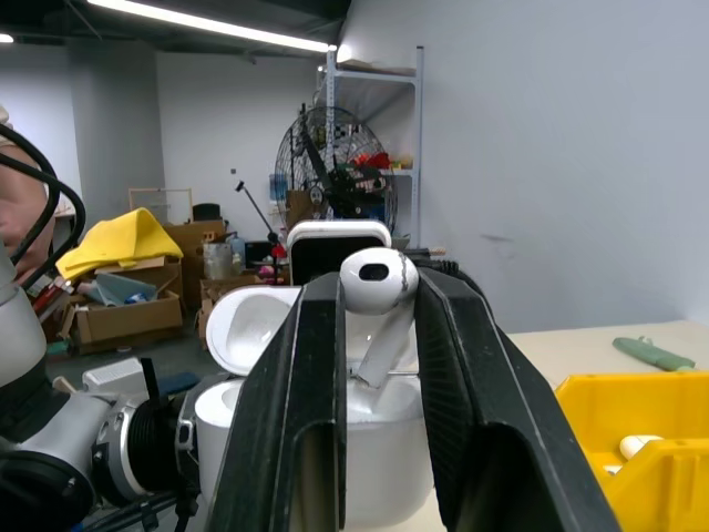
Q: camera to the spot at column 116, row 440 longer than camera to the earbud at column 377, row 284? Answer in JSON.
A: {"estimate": true}
